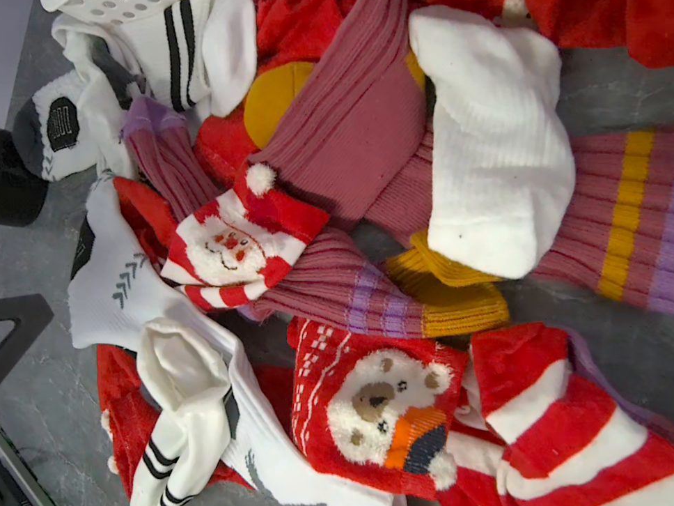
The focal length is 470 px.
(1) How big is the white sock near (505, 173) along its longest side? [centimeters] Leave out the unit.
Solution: 10.8
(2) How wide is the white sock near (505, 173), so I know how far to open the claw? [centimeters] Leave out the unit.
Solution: 5.8
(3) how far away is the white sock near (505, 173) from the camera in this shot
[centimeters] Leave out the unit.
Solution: 20.9
